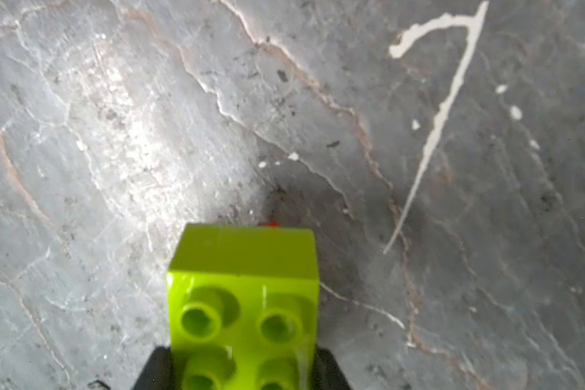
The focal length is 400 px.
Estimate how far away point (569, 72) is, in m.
0.099
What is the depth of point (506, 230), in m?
0.111
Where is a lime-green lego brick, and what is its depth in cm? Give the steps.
Position in the image: (243, 284)
Opposite edges: (174, 359), (312, 359)
Apparent size = 312 - 174 = 138 px
Physical size ≈ 3.0 cm
Depth = focal length × physical size / apparent size = 400 × 3.0 / 138 = 8.7 cm
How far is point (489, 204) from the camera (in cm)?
11.0
